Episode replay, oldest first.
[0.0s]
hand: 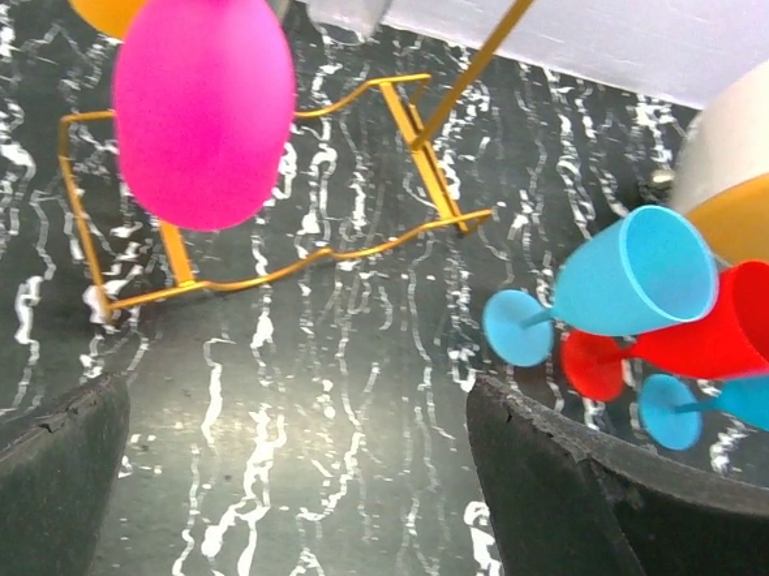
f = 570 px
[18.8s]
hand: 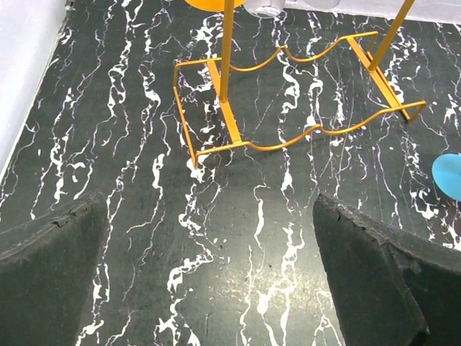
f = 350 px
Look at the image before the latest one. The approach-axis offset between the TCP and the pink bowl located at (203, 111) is 118 millimetres.
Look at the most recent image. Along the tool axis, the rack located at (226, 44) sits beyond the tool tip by 262 millimetres.
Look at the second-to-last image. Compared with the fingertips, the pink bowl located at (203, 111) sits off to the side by 37 millimetres to the left.
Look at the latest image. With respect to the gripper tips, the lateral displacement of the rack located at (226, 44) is 16 millimetres to the right.
